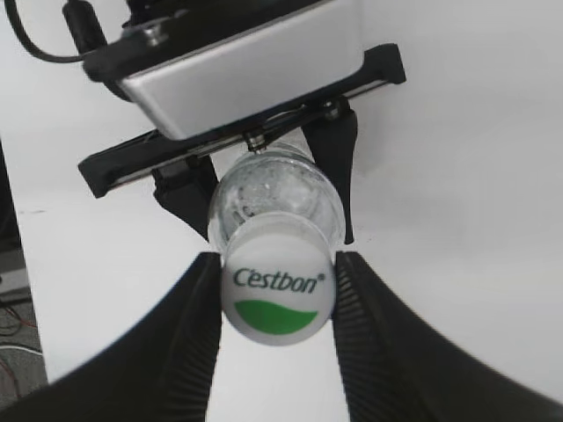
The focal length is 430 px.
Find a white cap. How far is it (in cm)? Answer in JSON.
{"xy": [278, 283], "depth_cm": 11.0}
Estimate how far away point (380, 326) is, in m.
0.081
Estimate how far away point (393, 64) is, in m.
0.207
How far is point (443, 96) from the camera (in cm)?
27.8
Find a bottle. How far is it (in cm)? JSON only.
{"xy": [276, 217], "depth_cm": 12.3}
